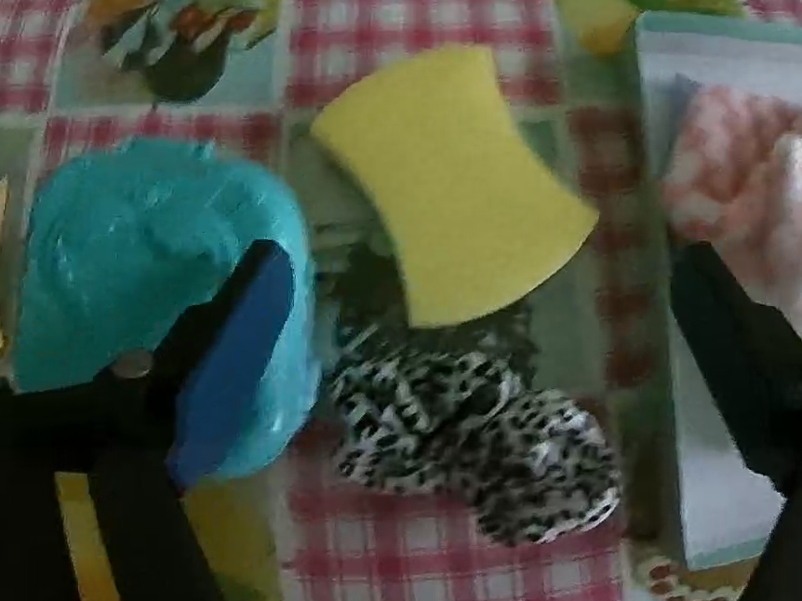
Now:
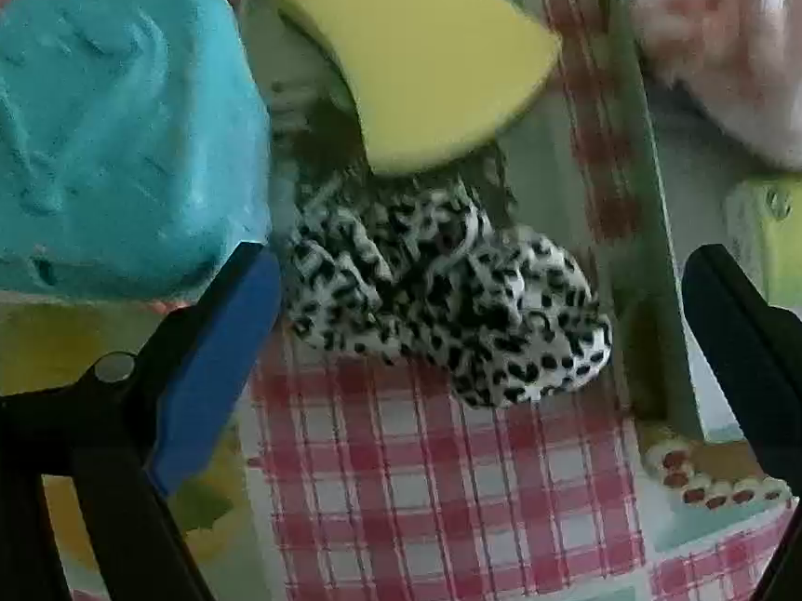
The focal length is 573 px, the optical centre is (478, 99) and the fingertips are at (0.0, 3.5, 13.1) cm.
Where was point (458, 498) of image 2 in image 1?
[469, 600]
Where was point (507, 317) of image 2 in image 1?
[530, 473]
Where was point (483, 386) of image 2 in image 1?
[506, 528]
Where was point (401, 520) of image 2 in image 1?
out of view
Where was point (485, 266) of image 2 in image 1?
[515, 431]
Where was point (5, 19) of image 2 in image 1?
[62, 181]
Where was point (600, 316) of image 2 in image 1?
[611, 473]
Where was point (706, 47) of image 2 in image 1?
[729, 233]
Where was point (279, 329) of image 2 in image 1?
[317, 452]
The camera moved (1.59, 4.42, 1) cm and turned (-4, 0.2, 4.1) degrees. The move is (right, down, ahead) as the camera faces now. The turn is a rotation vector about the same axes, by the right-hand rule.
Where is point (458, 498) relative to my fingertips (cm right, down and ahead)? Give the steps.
Same point in image 1: (469, 600)
Lens distortion: too large to triangulate
Depth by eye ~ 15.5 cm
Right of the camera ~ -0.7 cm
Down from the camera ~ 13.1 cm
Offset = (right, down, depth) - fingertips = (-0.7, 13.1, 15.5) - (0.0, 3.5, 13.1) = (-0.7, 9.6, 2.4) cm
Between the fingers? no
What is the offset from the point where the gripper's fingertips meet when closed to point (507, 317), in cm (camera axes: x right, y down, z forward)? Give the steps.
Same point in image 1: (530, 473)
Lens distortion: too large to triangulate
Depth by eye ~ 14.7 cm
Right of the camera ~ 0.8 cm
Down from the camera ~ 5.9 cm
Offset = (right, down, depth) - fingertips = (0.8, 5.9, 14.7) - (0.0, 3.5, 13.1) = (0.8, 2.4, 1.6) cm
Between the fingers? no
